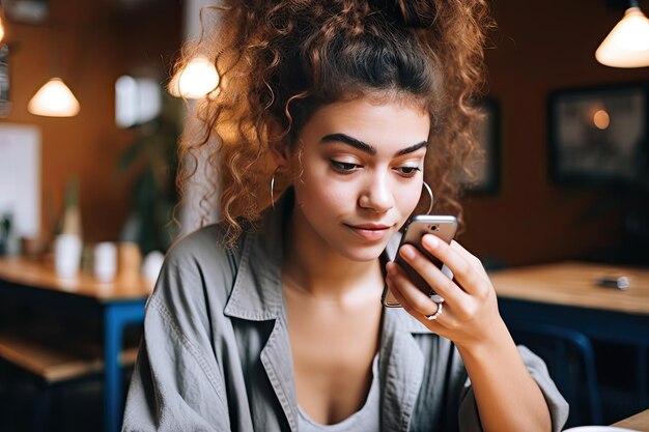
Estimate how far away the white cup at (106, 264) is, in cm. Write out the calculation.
Edges: (105, 241), (105, 282)
Actual size ≈ 20.9 cm
Apparent size = 282 - 241 = 41 px
Focal length ≈ 710 px
Depth = focal length * actual size / apparent size = 710 * 20.9 / 41 = 361.9 cm
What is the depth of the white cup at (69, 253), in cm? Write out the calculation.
Edges: (68, 233), (67, 278)
Actual size ≈ 24.6 cm
Apparent size = sqrt((68 - 67)^2 + (278 - 233)^2) = 45 px
Depth = focal length * actual size / apparent size = 710 * 24.6 / 45 = 388.1 cm
